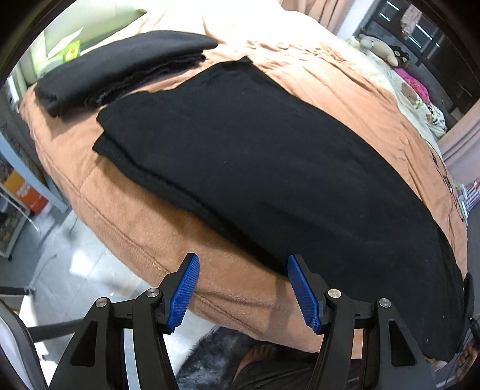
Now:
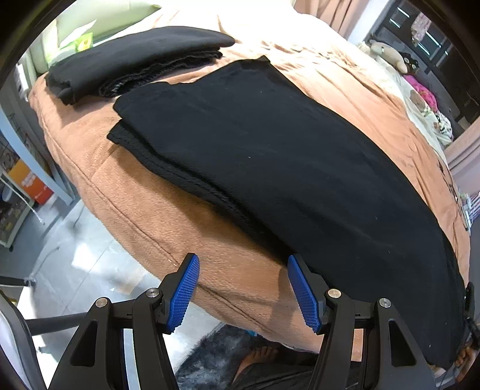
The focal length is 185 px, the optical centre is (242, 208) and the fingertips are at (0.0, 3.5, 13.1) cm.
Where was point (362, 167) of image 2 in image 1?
[350, 164]
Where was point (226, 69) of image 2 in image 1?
[208, 72]
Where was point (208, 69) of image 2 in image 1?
[191, 73]
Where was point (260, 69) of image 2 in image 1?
[242, 70]
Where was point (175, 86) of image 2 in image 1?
[156, 94]
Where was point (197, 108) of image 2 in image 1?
[177, 114]
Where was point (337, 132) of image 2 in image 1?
[321, 130]
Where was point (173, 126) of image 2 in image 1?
[152, 135]
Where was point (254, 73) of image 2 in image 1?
[236, 75]
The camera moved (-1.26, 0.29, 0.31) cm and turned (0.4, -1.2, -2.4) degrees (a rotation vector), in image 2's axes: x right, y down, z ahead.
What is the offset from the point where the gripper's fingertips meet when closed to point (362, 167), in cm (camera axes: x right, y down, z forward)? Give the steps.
Same point in image 1: (350, 164)
Lens distortion: too large to triangulate
Depth by eye ≈ 18.4 cm
Right of the camera ≈ 14.3 cm
Down from the camera ≈ -4.9 cm
From the fingertips = (right, down, depth) − fingertips = (14.3, -4.9, 18.4) − (0.0, 3.5, 13.1) = (14.3, -8.4, 5.3) cm
Is that point where the fingertips would close? no
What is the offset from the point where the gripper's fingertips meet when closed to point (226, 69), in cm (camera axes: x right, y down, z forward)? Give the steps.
Same point in image 1: (208, 72)
Lens distortion: too large to triangulate
Depth by eye ≈ 19.5 cm
Right of the camera ≈ -2.1 cm
Down from the camera ≈ -18.6 cm
From the fingertips = (right, down, depth) − fingertips = (-2.1, -18.6, 19.5) − (0.0, 3.5, 13.1) = (-2.1, -22.1, 6.4) cm
Is that point where the fingertips would close? no
